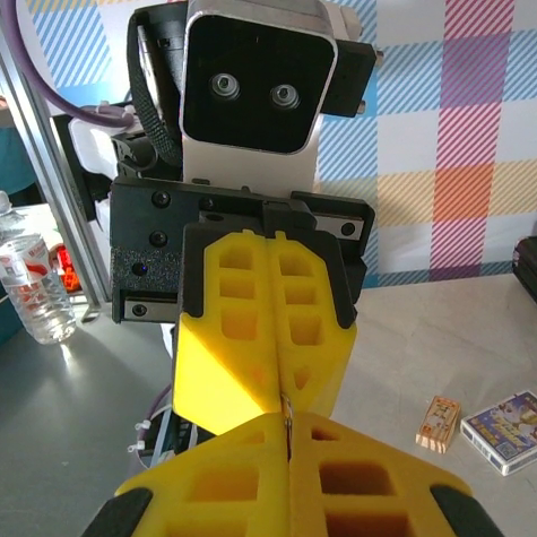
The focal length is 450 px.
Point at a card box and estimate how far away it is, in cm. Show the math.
Location: (518, 429)
Opposite edges: (504, 402), (534, 460)
Size in pixels = sqrt((534 - 504)^2 + (460 - 402)^2) = 65 px
True size: about 6.1 cm
Distance = focal length * true size / size in pixels = 450 * 6.1 / 65 = 42.2 cm
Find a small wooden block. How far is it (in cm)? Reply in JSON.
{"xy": [441, 423], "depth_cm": 44.9}
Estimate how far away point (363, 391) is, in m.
0.518
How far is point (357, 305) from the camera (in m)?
0.666
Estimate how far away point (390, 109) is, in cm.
61.8
